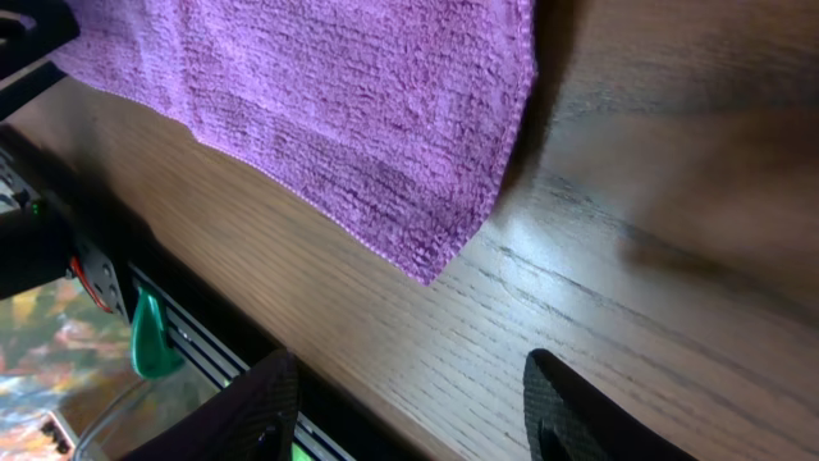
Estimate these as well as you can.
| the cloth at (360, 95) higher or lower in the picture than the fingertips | higher |
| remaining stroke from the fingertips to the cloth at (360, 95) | 2.6 inches |
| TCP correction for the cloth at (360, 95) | left: 0.6 inches, up: 2.2 inches |
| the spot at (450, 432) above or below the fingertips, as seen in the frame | below |
